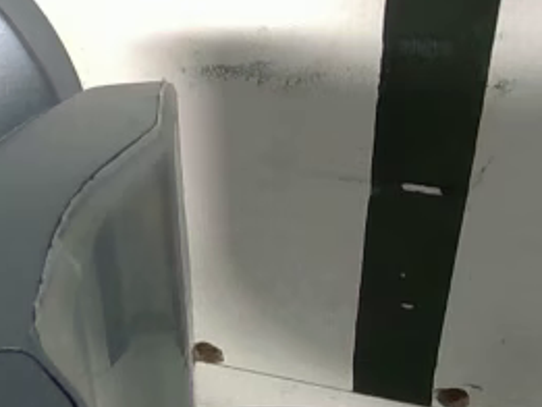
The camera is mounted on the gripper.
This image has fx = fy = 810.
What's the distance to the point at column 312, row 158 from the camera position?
about 17.8 cm
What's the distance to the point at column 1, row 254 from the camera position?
about 8.3 cm
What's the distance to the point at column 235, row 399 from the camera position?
about 23.4 cm
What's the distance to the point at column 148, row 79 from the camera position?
about 17.3 cm
